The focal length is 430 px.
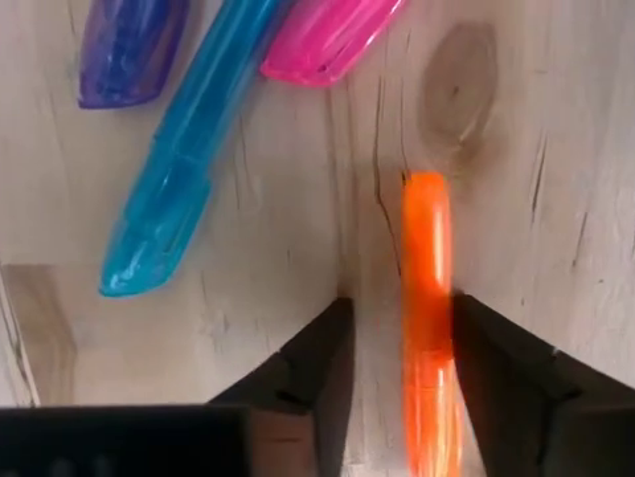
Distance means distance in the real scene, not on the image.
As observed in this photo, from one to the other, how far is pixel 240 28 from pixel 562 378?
7.3cm

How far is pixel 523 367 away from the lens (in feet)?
0.212

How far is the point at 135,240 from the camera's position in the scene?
77mm

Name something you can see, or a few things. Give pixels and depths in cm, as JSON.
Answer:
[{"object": "orange marker", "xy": [426, 298], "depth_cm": 7.7}]

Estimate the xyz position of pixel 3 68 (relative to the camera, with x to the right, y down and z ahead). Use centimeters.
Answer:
(-5.3, -2.9, 7.8)

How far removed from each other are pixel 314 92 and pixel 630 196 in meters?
0.059

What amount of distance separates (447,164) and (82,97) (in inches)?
2.46

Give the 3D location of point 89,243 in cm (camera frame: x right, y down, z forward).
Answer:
(-4.1, 0.1, 8.2)

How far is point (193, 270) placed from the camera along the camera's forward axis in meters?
0.083

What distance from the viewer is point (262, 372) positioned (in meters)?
0.068

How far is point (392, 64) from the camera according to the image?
6.8cm

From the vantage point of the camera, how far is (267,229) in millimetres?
79

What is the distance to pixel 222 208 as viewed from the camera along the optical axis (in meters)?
0.080

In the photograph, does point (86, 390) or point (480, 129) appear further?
point (86, 390)

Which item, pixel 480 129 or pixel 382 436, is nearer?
pixel 480 129

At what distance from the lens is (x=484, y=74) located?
68 mm
